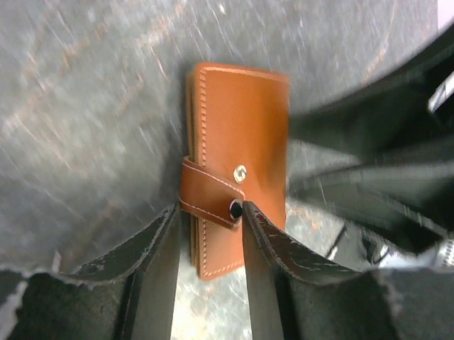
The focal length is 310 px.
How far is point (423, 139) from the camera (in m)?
0.183
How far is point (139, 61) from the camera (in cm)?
13.1
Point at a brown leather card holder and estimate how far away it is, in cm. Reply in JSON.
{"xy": [237, 95], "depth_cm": 15.0}
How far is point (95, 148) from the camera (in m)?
0.122
